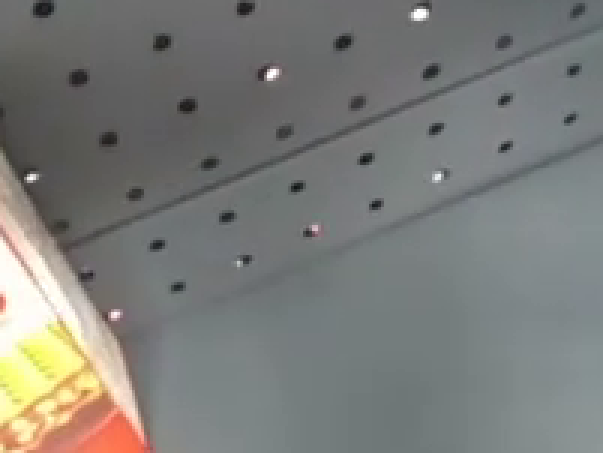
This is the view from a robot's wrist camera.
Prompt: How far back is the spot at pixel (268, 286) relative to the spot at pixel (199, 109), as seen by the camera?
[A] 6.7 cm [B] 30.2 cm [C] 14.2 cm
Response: A

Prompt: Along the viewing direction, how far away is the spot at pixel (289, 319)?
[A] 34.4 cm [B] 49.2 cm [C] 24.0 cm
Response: A

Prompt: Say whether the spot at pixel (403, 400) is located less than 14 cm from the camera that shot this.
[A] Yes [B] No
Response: B

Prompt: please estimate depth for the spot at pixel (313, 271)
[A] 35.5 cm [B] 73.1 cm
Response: A

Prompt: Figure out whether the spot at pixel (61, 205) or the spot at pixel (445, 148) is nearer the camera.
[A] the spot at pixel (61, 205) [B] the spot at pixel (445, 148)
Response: A

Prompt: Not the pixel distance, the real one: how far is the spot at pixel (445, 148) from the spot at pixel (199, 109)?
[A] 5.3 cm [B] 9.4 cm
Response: B

